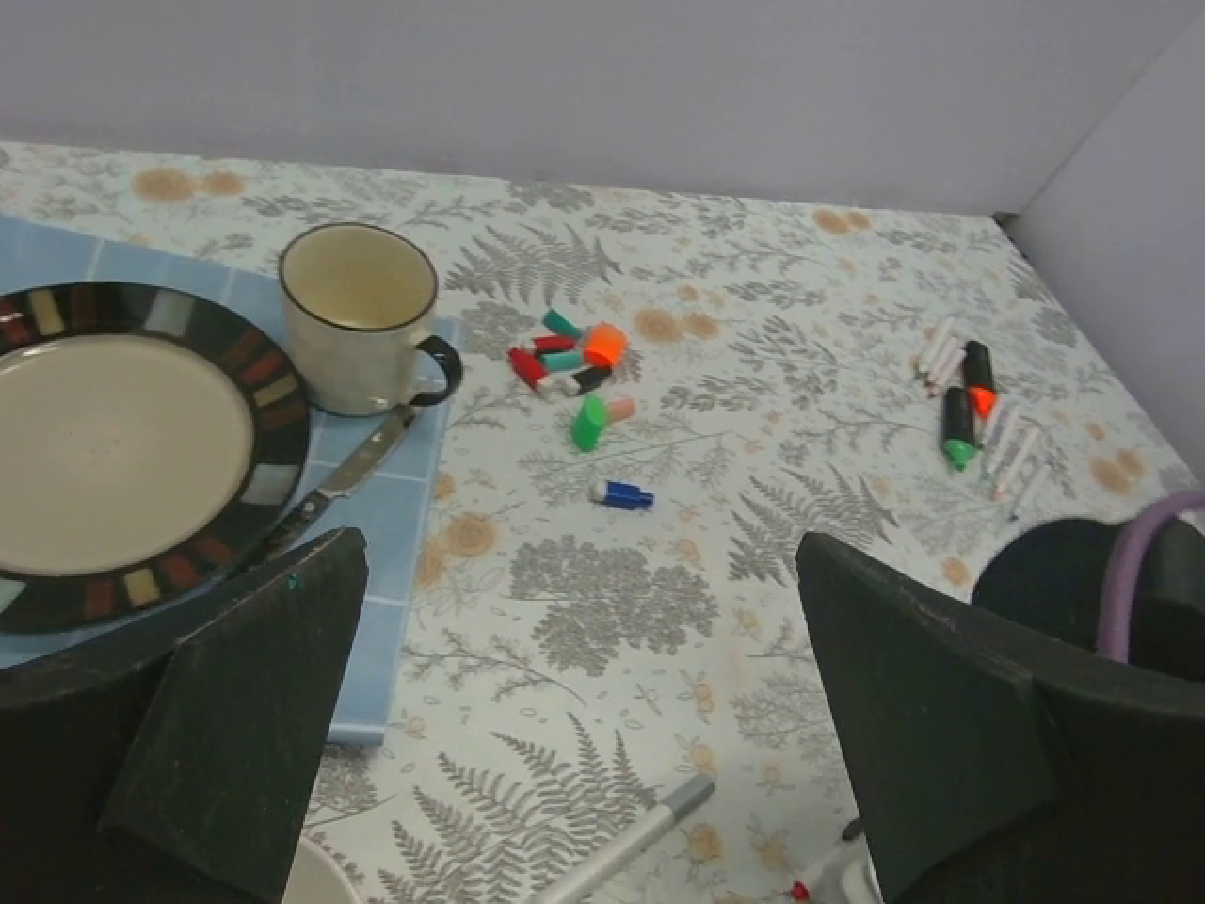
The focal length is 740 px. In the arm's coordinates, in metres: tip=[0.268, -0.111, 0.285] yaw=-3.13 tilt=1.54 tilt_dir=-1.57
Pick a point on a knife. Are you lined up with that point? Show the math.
Knife: pixel (383, 441)
Spot straight below the gripper: (426, 822)
Gap right in the picture ≈ -0.057 m
Gap up in the picture ≈ 0.215 m
Picture right, in the arm's axes = (cos(yaw), sin(yaw)) = (cos(-3.13), sin(-3.13)) = (-1.000, -0.012)
Picture up, in the arm's axes = (-sin(yaw), cos(yaw)) = (0.012, -1.000)
Move = gap right * picture right + gap up * picture up = -0.057 * (-1.000, -0.012) + 0.215 * (0.012, -1.000) = (0.060, -0.214) m
New position = tip + move = (0.268, -0.111) + (0.060, -0.214) = (0.328, -0.325) m
Distance to move = sqrt(0.060^2 + (-0.214)^2) = 0.222 m
Lined up (within 0.02 m)? 0.222 >= 0.02, so no
